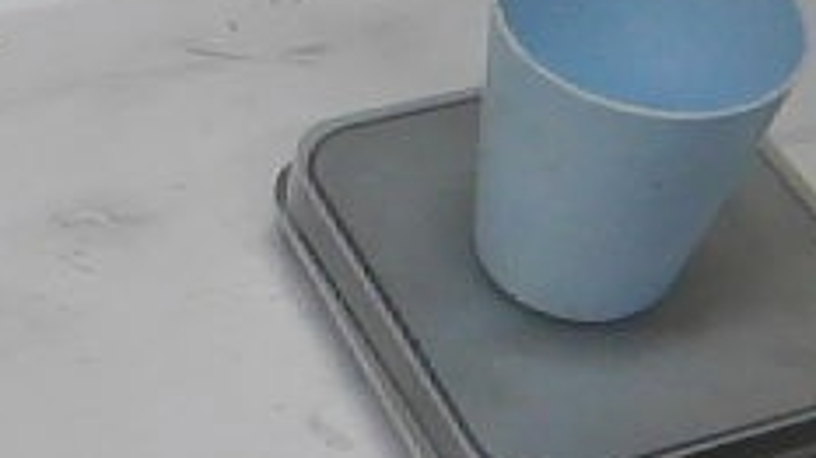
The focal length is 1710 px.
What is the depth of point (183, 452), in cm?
47.5
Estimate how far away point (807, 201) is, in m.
0.502
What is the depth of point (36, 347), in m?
0.496
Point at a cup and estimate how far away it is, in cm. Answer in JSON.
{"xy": [646, 43], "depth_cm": 44.5}
